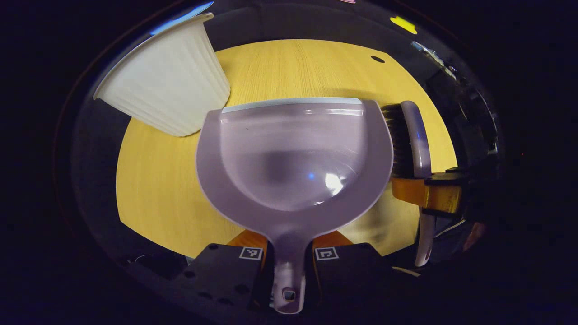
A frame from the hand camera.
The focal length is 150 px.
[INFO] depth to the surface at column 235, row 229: 160 mm
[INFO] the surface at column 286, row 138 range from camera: 158 mm
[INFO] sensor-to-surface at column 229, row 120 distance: 159 mm
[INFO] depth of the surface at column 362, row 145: 149 mm
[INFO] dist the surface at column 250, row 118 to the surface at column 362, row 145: 134 mm
